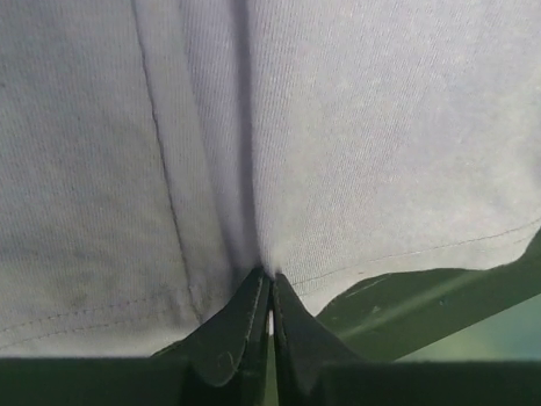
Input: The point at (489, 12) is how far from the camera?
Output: about 11.3 centimetres
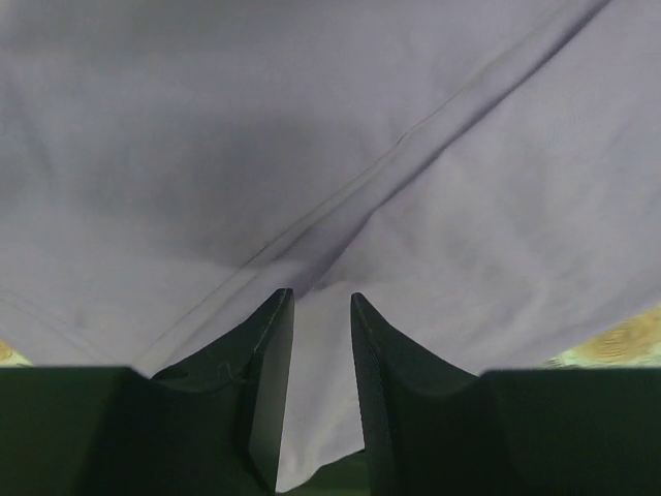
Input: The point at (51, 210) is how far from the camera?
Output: about 16.2 centimetres
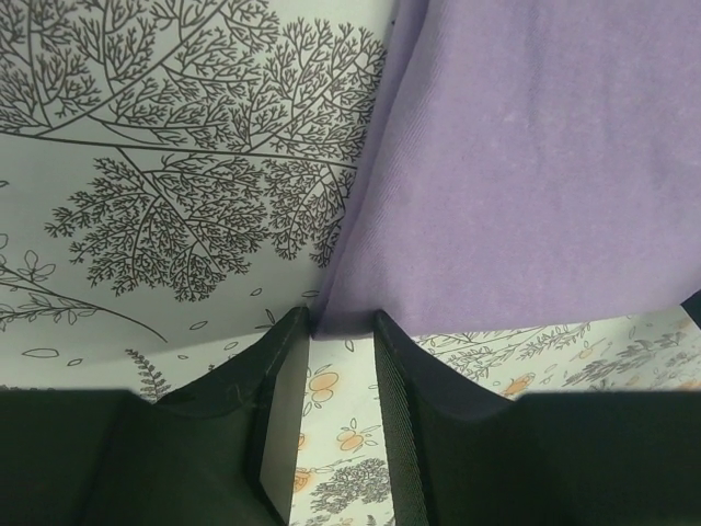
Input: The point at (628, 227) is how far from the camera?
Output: about 16.9 centimetres
